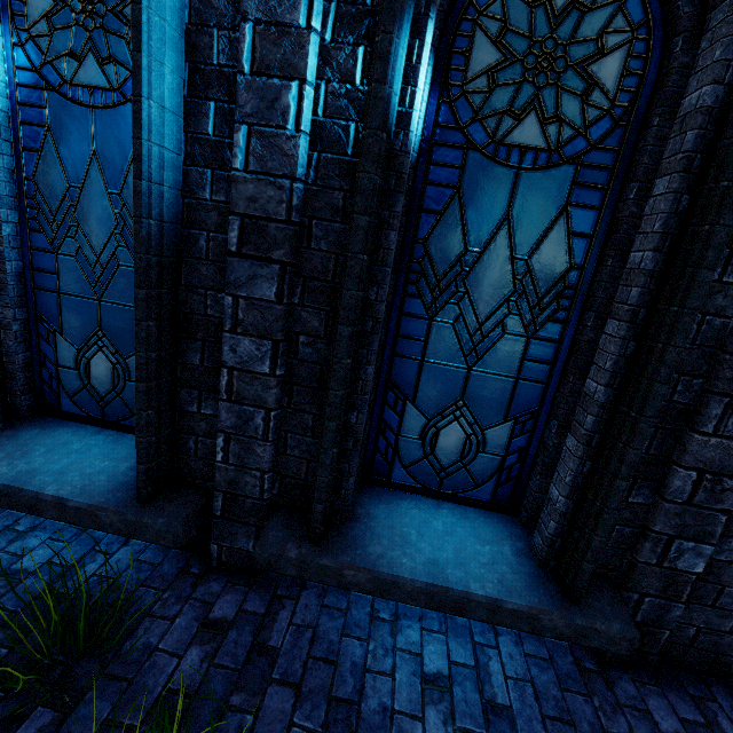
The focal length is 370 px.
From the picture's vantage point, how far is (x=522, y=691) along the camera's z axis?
7.84 feet

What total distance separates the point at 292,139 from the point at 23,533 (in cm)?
361

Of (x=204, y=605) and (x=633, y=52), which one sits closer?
(x=633, y=52)

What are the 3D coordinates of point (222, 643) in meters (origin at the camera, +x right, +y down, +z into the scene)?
(-0.93, 1.80, 2.38)

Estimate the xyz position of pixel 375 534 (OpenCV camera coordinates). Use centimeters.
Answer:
(6, 121, 264)

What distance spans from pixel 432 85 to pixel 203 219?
1.68m

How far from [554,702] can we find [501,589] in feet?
2.58

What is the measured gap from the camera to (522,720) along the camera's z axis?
2227 mm

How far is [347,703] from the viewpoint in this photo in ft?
7.11

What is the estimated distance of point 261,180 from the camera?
214 centimetres

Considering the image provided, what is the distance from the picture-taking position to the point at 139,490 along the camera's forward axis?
8.41 ft

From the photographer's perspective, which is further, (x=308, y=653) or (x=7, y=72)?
(x=7, y=72)

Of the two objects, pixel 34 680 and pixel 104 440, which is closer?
pixel 34 680

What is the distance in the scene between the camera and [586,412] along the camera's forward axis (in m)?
2.32

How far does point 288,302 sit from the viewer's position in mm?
2336

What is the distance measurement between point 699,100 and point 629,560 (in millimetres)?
2763

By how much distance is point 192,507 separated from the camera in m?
2.63

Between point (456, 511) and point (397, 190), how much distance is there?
94.7 inches

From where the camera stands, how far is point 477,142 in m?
2.37

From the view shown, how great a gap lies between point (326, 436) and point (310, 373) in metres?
0.46

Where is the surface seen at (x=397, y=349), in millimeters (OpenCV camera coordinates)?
(239, -126, 2775)
